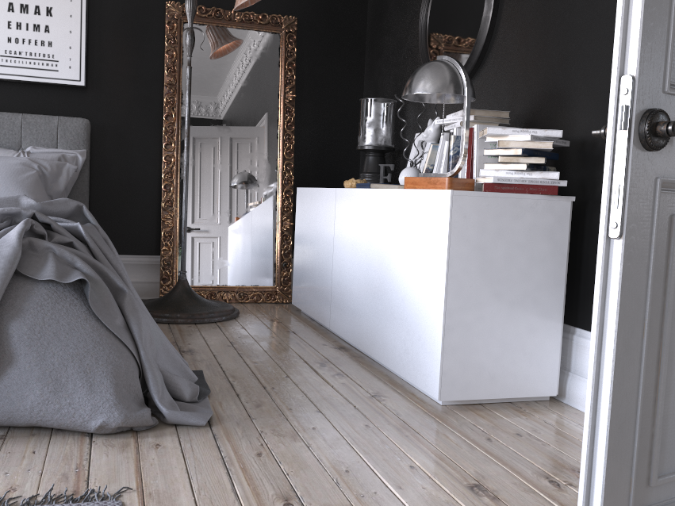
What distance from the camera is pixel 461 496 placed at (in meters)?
2.01

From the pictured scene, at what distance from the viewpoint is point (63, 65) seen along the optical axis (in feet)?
16.1

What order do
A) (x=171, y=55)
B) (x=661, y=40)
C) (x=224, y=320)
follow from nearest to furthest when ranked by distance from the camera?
1. (x=661, y=40)
2. (x=224, y=320)
3. (x=171, y=55)

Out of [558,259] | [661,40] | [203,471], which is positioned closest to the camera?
[661,40]

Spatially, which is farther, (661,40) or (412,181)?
(412,181)

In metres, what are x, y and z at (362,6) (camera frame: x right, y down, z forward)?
(0.19, -1.96, 5.59)

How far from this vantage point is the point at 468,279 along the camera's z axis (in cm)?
280

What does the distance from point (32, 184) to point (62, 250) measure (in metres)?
1.97

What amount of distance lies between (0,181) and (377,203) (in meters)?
2.35

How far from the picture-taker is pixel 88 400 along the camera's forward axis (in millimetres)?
2330

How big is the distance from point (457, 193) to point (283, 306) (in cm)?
271

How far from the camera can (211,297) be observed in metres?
5.22

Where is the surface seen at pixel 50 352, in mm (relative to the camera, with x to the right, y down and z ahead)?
(-967, 335, 2357)

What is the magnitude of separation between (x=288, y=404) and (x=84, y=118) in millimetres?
3053

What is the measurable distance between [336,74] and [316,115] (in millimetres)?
369

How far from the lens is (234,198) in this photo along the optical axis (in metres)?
5.27

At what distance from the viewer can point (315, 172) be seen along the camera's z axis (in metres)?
5.59

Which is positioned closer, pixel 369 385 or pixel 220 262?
pixel 369 385

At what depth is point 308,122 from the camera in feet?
18.2

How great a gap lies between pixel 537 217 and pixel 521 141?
32 cm

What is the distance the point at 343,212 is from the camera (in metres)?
3.99

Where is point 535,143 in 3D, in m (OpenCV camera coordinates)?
(0.80, -0.44, 2.85)

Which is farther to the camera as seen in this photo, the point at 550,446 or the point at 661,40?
the point at 550,446
